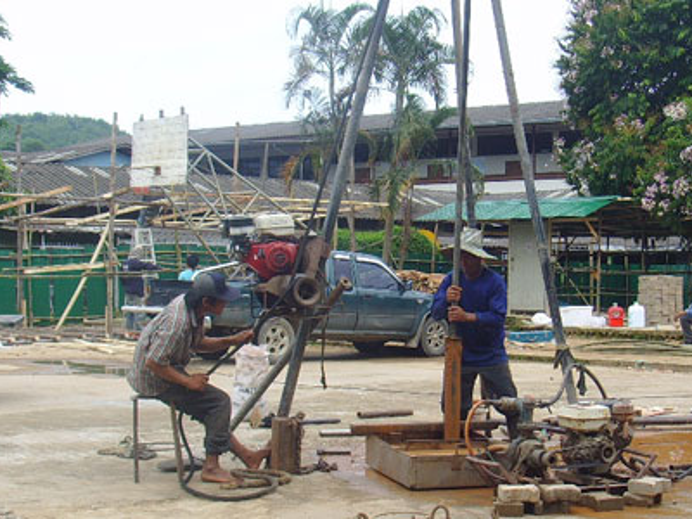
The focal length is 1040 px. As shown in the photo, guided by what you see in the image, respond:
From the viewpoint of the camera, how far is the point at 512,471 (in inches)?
258

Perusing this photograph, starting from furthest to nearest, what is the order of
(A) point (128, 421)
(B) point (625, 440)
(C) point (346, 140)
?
(A) point (128, 421) > (C) point (346, 140) > (B) point (625, 440)

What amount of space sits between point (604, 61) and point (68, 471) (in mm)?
20659

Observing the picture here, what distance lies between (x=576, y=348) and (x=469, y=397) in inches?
456

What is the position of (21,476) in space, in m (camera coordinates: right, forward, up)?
(-2.23, 7.31, -1.50)

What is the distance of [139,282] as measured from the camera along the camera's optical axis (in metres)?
22.1

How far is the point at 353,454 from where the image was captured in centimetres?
858

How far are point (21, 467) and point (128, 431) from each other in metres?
1.90

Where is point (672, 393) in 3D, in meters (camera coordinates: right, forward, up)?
(4.07, 12.75, -1.68)

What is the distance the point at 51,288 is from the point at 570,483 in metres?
20.2

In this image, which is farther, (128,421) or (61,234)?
(61,234)

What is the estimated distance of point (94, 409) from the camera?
11.0m

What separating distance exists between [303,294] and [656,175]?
17.5 m

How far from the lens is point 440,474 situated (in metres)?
6.99

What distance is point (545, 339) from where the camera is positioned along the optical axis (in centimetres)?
2081

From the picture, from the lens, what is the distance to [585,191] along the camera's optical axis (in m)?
27.5

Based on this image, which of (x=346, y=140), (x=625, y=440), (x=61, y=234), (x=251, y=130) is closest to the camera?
(x=625, y=440)

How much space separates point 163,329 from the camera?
6.92 m

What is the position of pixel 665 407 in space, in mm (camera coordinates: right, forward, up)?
(3417, 10927, -1585)

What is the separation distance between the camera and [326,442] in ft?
30.2

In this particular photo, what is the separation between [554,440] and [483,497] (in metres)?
2.13

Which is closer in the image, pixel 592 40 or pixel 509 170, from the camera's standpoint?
pixel 592 40

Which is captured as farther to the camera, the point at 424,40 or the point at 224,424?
the point at 424,40
